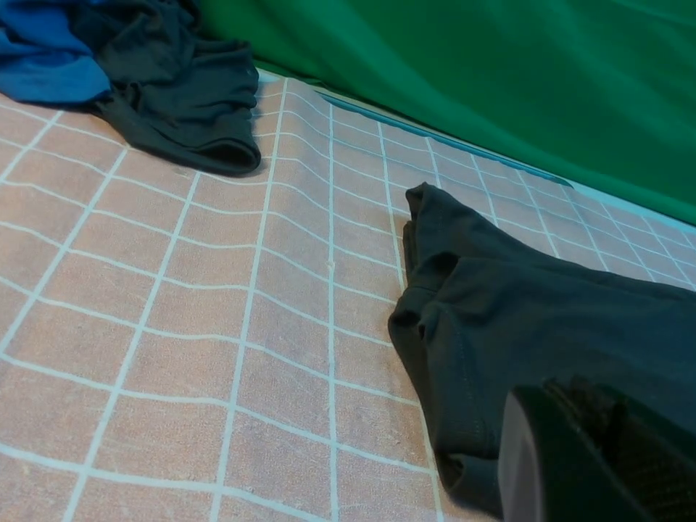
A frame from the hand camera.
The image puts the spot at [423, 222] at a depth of four hundred forty-eight millimetres.
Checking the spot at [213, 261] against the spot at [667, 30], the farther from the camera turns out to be the spot at [667, 30].
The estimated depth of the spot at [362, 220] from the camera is four hundred fifty-eight millimetres.
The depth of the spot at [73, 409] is two hundred forty-five millimetres.
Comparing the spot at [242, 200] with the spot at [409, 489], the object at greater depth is the spot at [242, 200].
